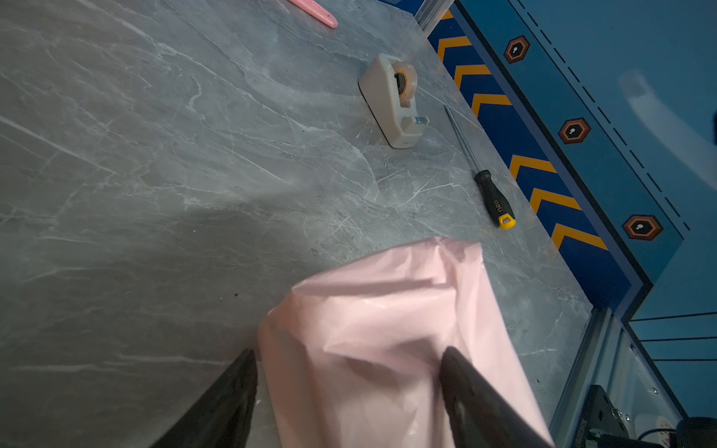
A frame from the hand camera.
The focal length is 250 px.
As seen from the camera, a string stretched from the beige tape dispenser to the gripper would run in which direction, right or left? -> Left
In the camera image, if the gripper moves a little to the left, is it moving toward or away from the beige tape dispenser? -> Away from
